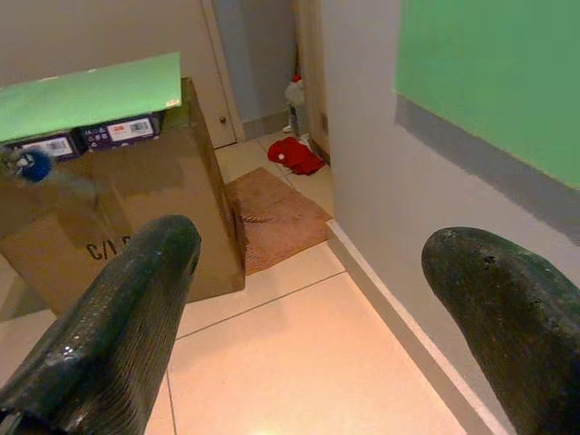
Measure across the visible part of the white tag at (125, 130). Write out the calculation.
Actual size ≈ 7.7 cm
Opposite edges: (109, 134), (151, 125)
Apparent size = √((151 − 109)² + (134 − 125)²) = 43 px
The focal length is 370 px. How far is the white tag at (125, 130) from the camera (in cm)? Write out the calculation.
Depth = focal length × actual size / apparent size = 370 × 7.7 / 43 = 66.3 cm
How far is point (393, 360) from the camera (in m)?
0.798
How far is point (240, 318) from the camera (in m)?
0.924
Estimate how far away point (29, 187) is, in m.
0.716
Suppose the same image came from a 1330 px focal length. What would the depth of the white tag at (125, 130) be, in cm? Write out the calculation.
Depth = focal length × actual size / apparent size = 1330 × 7.7 / 43 = 238.2 cm
